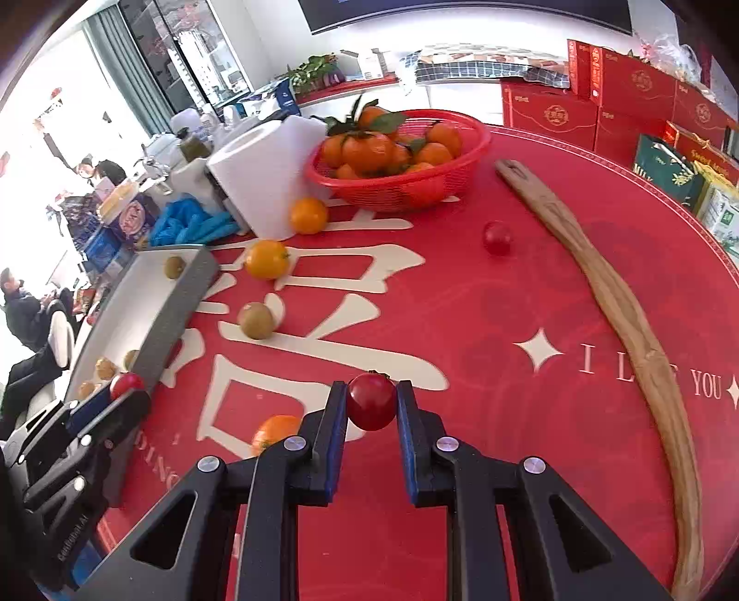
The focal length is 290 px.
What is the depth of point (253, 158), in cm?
19.2
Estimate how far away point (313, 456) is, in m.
0.07
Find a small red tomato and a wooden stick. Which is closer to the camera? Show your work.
Small red tomato: pixel (373, 397), depth: about 10.7 cm
Wooden stick: pixel (617, 301), depth: about 12.8 cm
Depths: 10.7 < 12.8
Answer: small red tomato
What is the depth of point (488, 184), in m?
0.23
